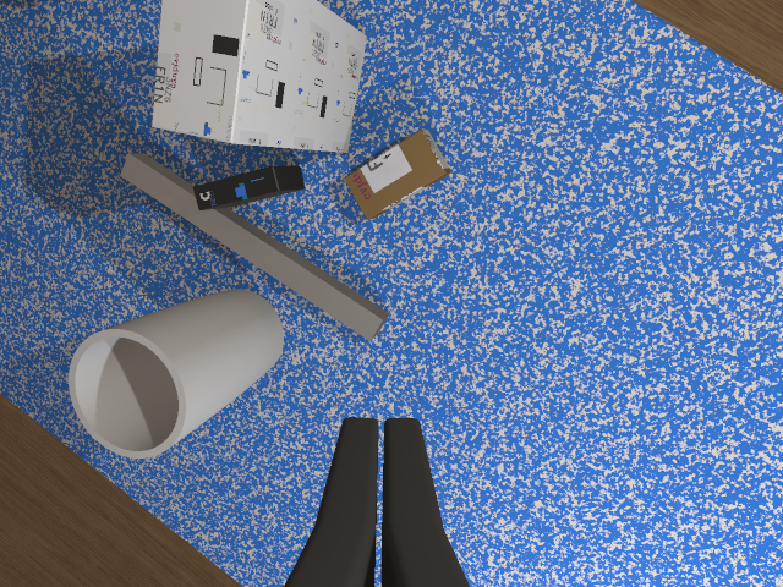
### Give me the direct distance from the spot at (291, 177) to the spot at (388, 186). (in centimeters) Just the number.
7.3

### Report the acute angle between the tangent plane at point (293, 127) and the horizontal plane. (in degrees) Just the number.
90

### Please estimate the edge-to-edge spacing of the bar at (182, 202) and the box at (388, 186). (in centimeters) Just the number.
5.7

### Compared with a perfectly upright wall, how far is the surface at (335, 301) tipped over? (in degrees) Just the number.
90

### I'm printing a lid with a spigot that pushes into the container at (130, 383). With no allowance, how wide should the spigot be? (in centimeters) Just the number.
7.2

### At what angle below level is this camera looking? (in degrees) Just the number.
71

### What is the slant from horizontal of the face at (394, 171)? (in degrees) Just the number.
0

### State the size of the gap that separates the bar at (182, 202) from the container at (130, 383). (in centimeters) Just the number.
2.6

